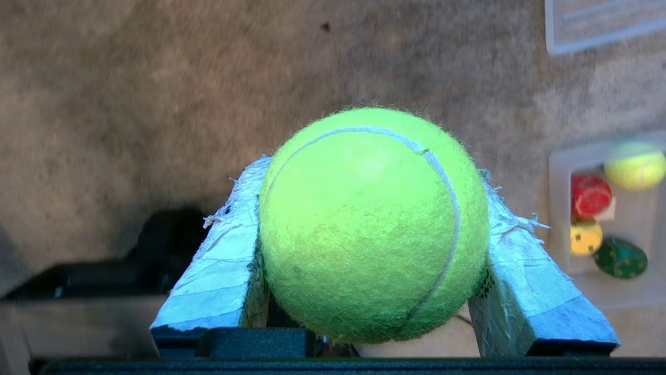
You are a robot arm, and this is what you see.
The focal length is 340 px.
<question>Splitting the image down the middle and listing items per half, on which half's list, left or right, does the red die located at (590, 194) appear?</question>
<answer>right</answer>
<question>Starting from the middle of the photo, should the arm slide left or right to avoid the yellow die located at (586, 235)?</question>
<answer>left</answer>
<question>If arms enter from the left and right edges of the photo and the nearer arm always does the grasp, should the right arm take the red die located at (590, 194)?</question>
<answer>yes</answer>
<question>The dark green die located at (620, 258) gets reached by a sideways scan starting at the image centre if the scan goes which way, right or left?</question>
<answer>right</answer>
